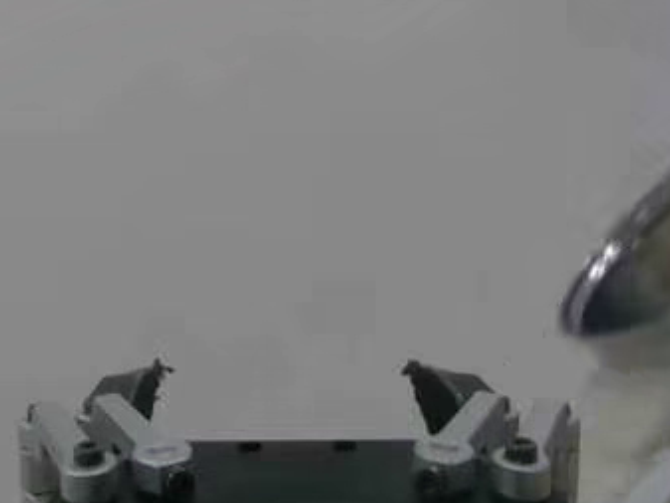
[request] Of pixel x=619, y=305 and pixel x=442, y=6, which lies nearer to the camera?
[reply] pixel x=619, y=305
[request] Under 10 in from the camera, pixel x=146, y=271?
[reply] no
[request] How far apart, point to point, are pixel x=333, y=199 and pixel x=442, y=6 (inches)?
[reply] 8.0 in
[request] Could you estimate how far pixel x=333, y=199 is from the camera (inches)?
[reply] 22.7 in
[request] Tell me how far into the scene pixel x=315, y=70 sits, measured from the camera. [inches]
[reply] 22.8 in
[request] depth of pixel x=257, y=14
[inches]
[reply] 22.6 in
[request] What's the range from the camera to pixel x=400, y=60 (inches)?
[reply] 23.3 in
